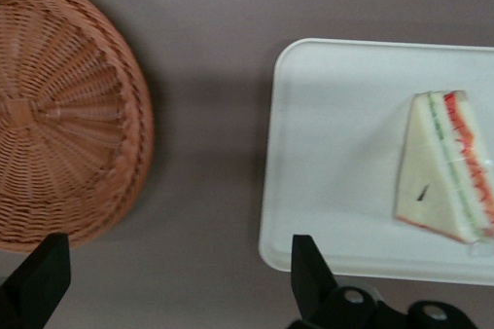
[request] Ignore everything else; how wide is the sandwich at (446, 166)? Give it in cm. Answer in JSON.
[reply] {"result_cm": 8.9}
